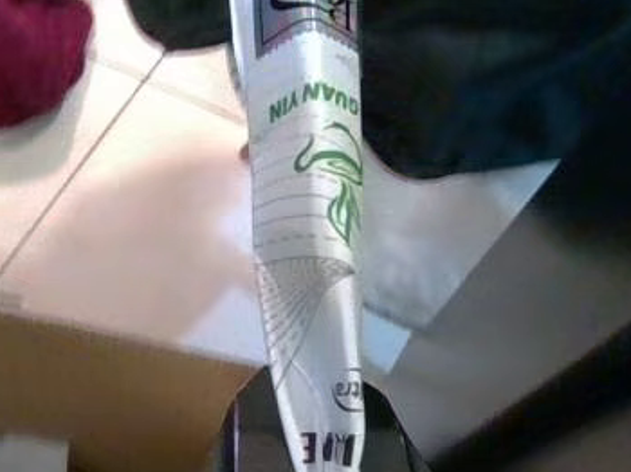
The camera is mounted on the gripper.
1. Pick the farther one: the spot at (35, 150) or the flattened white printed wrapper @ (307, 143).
the spot at (35, 150)
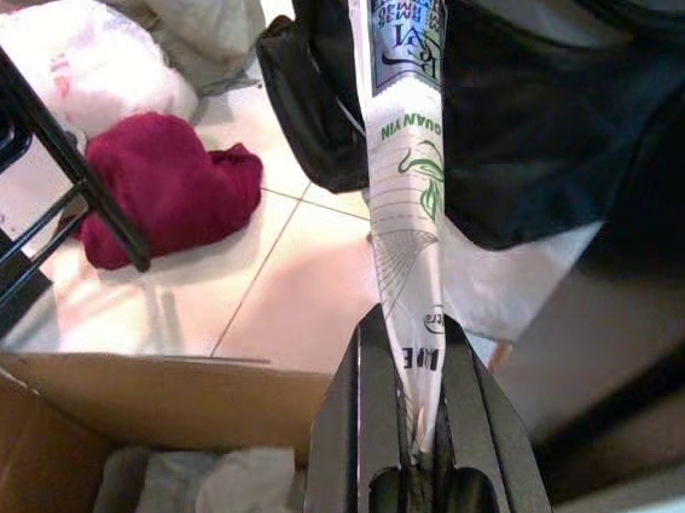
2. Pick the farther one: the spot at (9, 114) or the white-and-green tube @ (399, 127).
the spot at (9, 114)
